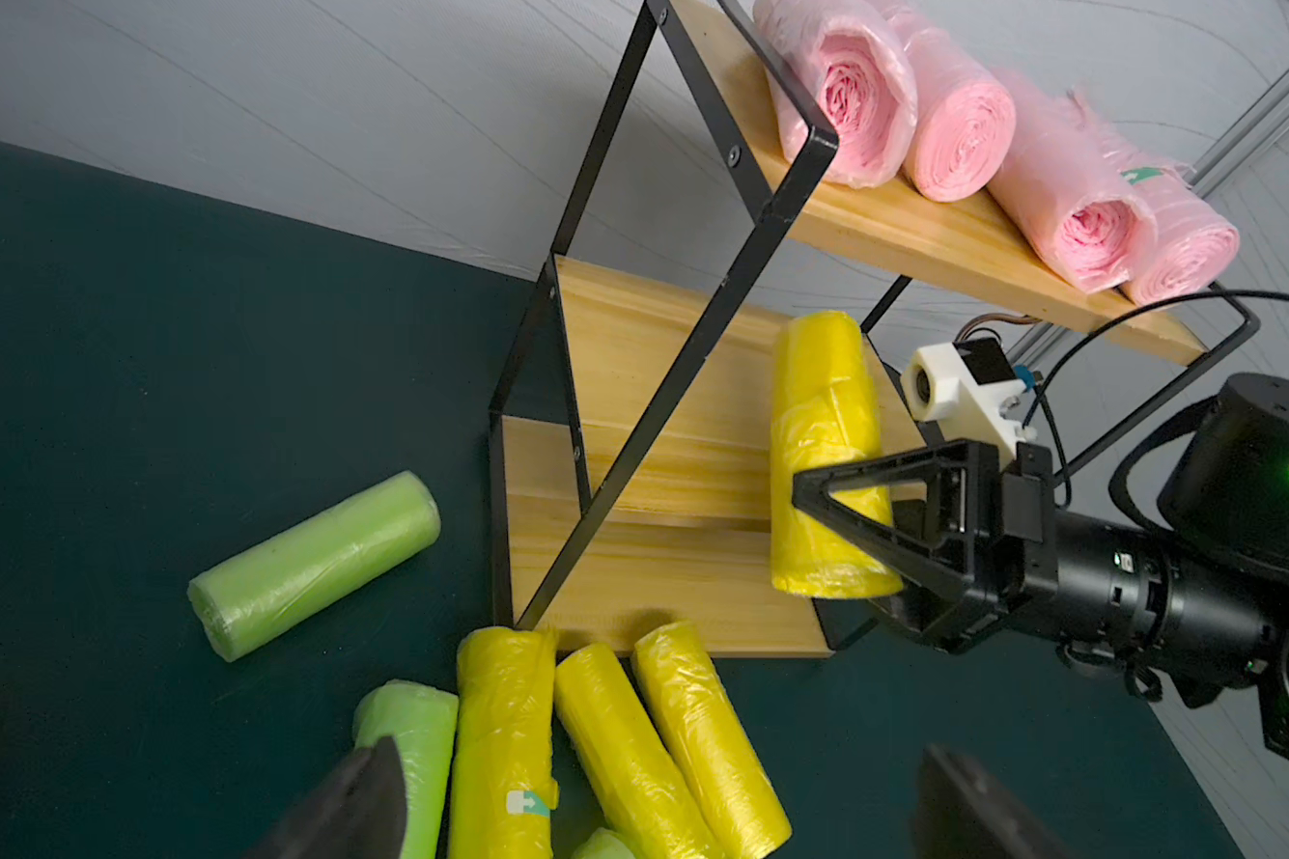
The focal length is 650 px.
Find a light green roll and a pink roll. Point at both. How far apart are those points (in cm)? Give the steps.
Light green roll: at (269, 587), depth ≈ 36.4 cm
Pink roll: at (823, 27), depth ≈ 22.4 cm
Difference in the image plane ≈ 34.8 cm
Depth difference = 36.4 - 22.4 = 14.0 cm
Straight-line distance = √(difference in the image plane² + depth difference²) = √(34.8² + 14.0²) = 37.5 cm
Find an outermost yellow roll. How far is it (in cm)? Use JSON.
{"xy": [675, 671], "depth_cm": 42.7}
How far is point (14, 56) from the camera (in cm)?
51.2
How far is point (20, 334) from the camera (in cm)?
43.5
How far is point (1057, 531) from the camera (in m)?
0.258
